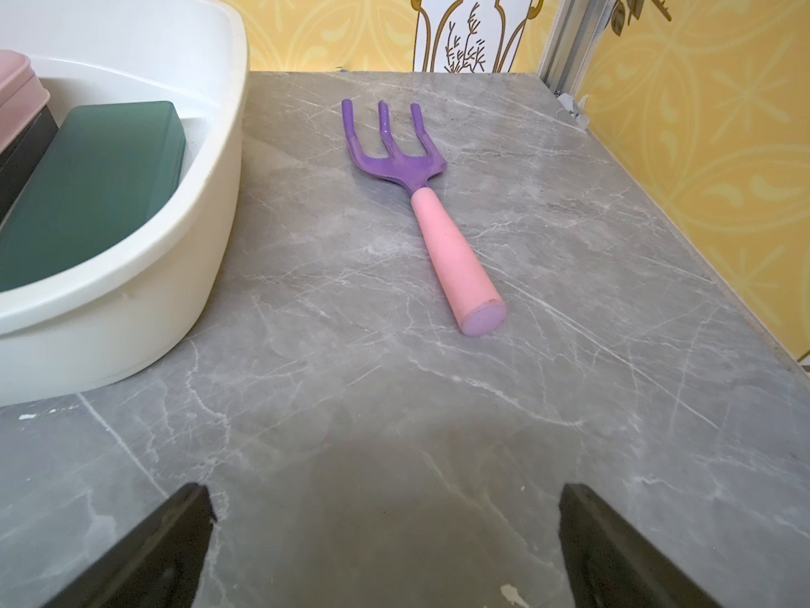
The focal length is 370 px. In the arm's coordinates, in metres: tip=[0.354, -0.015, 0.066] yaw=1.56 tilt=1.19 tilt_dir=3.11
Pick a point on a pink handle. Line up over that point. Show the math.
Pink handle: pixel (476, 303)
Going straight down, the gripper lands at: (365, 552)
Gap right in the picture ≈ 0.052 m
Gap up in the picture ≈ 0.098 m
Picture right, in the arm's axes = (cos(yaw), sin(yaw)) = (cos(1.56), sin(1.56)) = (0.011, 1.000)
Picture up, in the arm's axes = (-sin(yaw), cos(yaw)) = (-1.000, 0.011)
Move = gap right · picture right + gap up · picture up = 0.052 · (0.011, 1.000) + 0.098 · (-1.000, 0.011) = (-0.097, 0.053) m
Goal = tip + move = (0.354, -0.015) + (-0.097, 0.053) = (0.257, 0.038) m
Length of the move = √((-0.097)² + 0.053²) = 0.111 m
Lined up before the move (within 0.02 m)? 0.111 ≥ 0.02, so no
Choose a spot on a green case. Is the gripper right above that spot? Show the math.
Green case: pixel (103, 181)
Going straight down, the gripper lands at: (365, 552)
Gap right in the picture ≈ -0.160 m
Gap up in the picture ≈ 0.160 m
Picture right, in the arm's axes = (cos(yaw), sin(yaw)) = (cos(1.56), sin(1.56)) = (0.011, 1.000)
Picture up, in the arm's axes = (-sin(yaw), cos(yaw)) = (-1.000, 0.011)
Move = gap right · picture right + gap up · picture up = -0.160 · (0.011, 1.000) + 0.160 · (-1.000, 0.011) = (-0.162, -0.158) m
Goal = tip + move = (0.354, -0.015) + (-0.162, -0.158) = (0.192, -0.173) m
Length of the move = √((-0.162)² + (-0.158)²) = 0.226 m
Lined up (within 0.02 m)? 0.226 ≥ 0.02, so no
